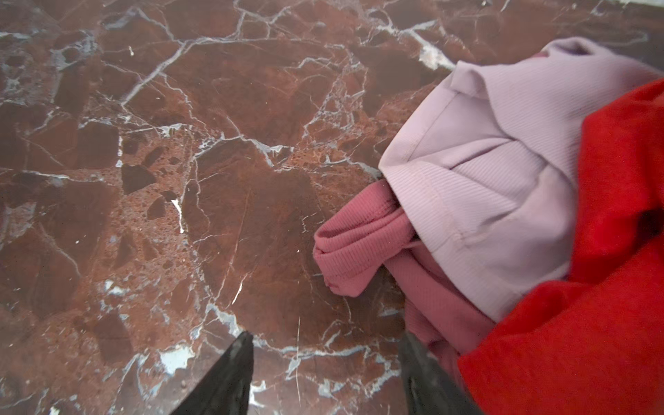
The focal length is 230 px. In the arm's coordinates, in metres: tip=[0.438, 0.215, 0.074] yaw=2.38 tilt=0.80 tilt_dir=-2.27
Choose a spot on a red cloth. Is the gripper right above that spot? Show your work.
Red cloth: at (572, 355)
Where the gripper would land: (326, 323)
Gap right in the image ~ 0.098 m
Gap up in the image ~ -0.004 m
Image right, in the arm's axes = (cos(yaw), sin(yaw)) = (cos(2.38), sin(2.38)) = (-0.724, 0.690)
Image up, in the arm's axes = (-sin(yaw), cos(yaw)) = (-0.690, -0.724)
Move = gap right * image right + gap up * image up = 0.098 * (-0.724, 0.690) + (-0.004) * (-0.690, -0.724) = (-0.068, 0.071) m
Goal = tip + move = (0.438, 0.215) + (-0.068, 0.071) = (0.370, 0.286) m
Length of the move = sqrt((-0.068)**2 + 0.071**2) = 0.098 m
Lined up (within 0.02 m)? 0.098 >= 0.02, so no
